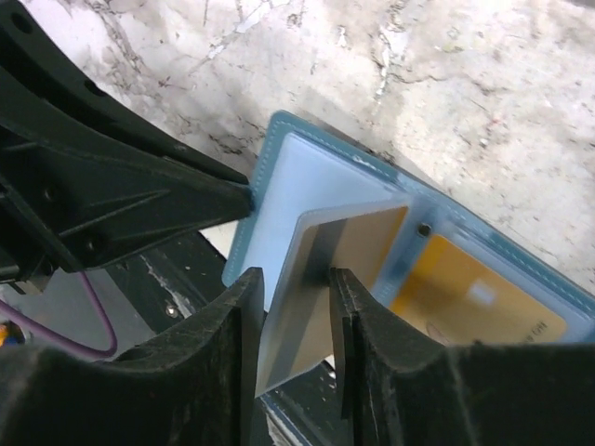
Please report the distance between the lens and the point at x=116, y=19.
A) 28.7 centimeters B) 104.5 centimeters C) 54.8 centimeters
A)
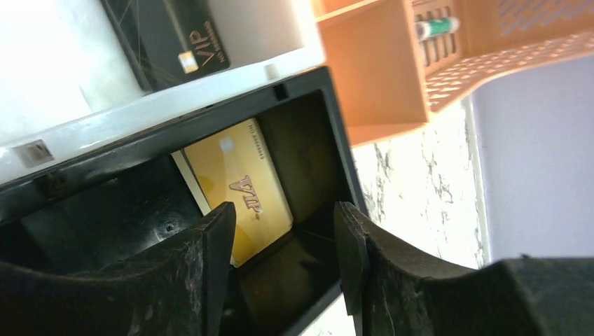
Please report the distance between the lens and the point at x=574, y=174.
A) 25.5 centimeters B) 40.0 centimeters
B)
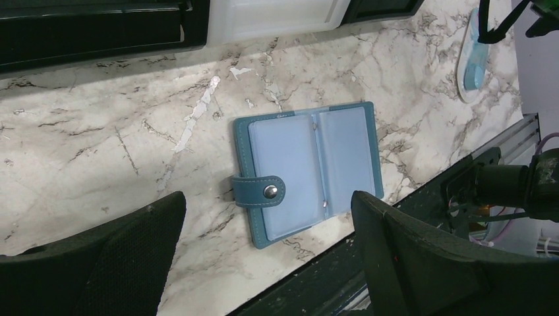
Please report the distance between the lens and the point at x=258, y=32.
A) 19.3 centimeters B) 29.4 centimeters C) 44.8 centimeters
A)
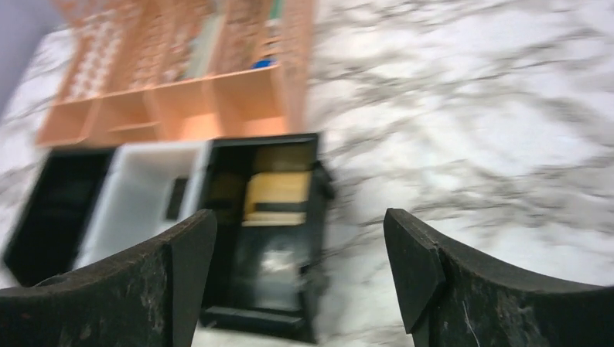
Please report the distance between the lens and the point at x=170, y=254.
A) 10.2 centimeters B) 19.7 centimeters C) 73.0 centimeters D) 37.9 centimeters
A)
